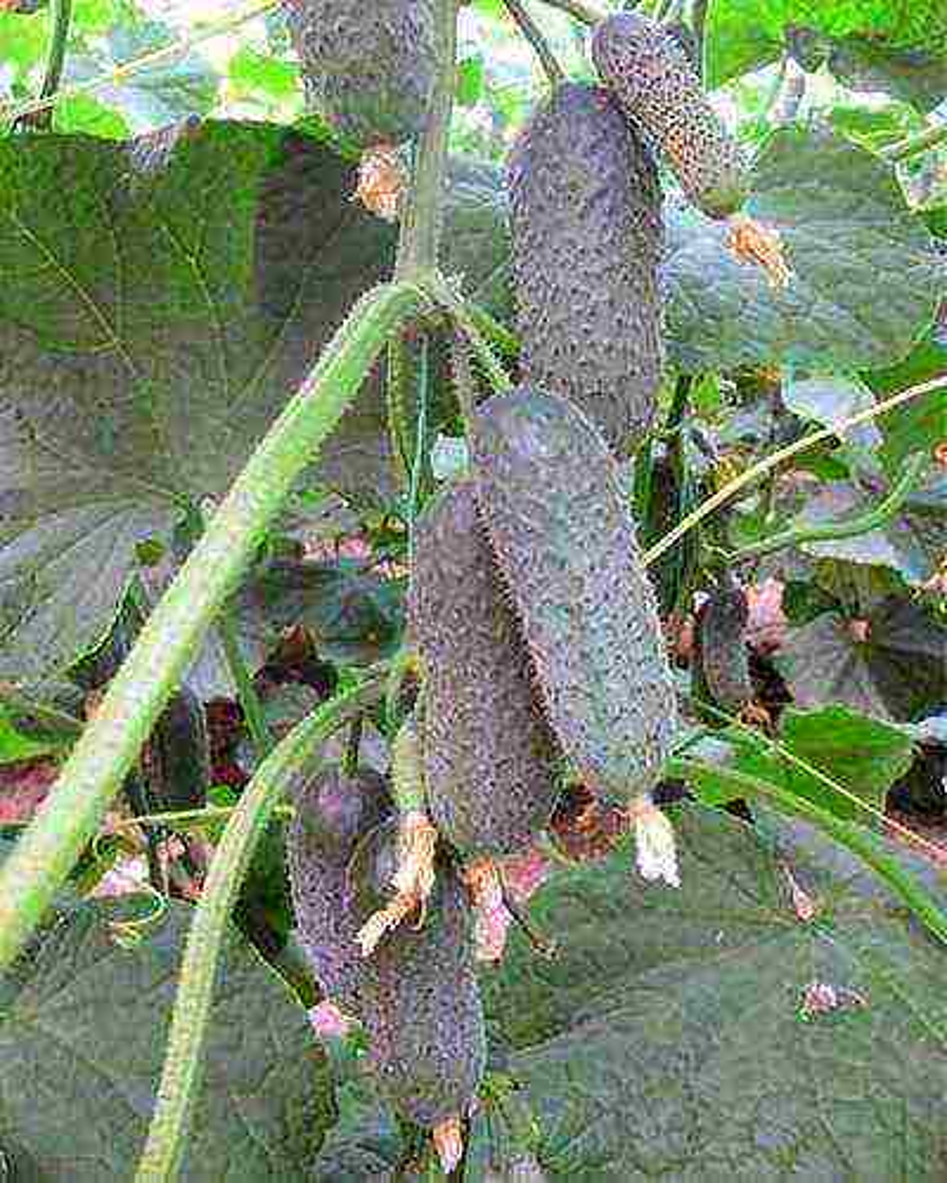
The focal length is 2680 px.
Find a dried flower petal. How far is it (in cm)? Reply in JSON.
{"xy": [486, 909], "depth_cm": 69.3}
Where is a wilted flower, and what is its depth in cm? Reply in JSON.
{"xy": [654, 843], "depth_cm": 62.5}
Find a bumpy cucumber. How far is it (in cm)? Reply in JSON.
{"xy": [578, 585], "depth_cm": 64.0}
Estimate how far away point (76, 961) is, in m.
0.851
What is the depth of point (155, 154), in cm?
82.2
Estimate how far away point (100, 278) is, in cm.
84.1
